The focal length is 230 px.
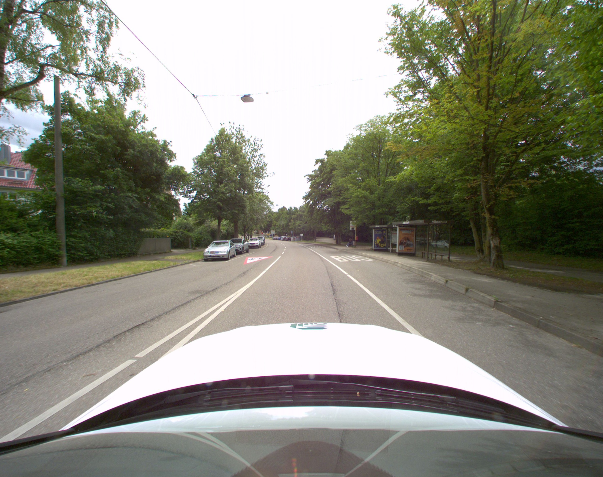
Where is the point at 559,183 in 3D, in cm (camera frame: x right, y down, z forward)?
(1421, -294, 1263)

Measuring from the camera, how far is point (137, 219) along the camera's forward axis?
51.0 ft

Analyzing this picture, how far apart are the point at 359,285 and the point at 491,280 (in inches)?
174

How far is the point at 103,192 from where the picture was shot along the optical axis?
1309 cm

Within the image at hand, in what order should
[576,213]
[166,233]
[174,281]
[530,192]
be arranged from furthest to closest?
[166,233], [530,192], [576,213], [174,281]

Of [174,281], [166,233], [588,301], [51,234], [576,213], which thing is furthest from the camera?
[166,233]

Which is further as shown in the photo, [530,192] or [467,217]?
[530,192]

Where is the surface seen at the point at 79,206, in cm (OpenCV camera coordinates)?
(-1199, -159, 1198)

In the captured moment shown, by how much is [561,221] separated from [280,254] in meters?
18.0

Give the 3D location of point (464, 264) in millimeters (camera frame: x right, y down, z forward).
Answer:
(7549, 1301, 10743)

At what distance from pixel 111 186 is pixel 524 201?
26179 mm

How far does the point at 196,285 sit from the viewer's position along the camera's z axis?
7686 millimetres

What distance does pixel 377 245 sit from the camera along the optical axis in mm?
22034

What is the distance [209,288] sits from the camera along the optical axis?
7070mm

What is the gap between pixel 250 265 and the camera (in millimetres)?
12565

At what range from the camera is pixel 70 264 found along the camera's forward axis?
38.0ft

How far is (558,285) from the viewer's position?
22.7ft

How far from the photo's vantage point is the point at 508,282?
23.6 feet

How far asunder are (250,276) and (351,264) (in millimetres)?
5473

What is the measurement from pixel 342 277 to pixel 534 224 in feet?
45.8

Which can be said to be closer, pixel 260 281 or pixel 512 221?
pixel 260 281

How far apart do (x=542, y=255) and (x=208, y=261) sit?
20778 millimetres

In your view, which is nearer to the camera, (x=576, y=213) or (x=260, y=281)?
(x=260, y=281)
